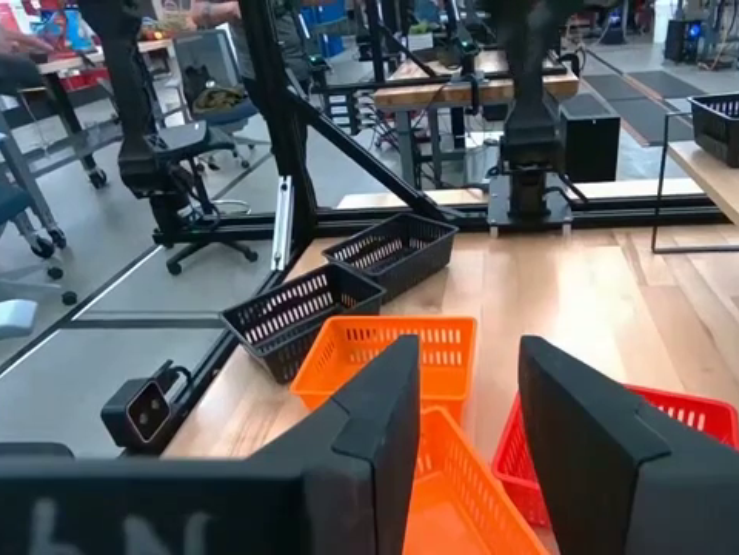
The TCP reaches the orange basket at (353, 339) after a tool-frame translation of 8.2 cm to the left, 18.6 cm down and 36.0 cm forward.
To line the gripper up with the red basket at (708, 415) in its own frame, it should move 19.9 cm to the right and 16.7 cm down.
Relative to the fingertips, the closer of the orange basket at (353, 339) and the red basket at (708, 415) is the red basket.
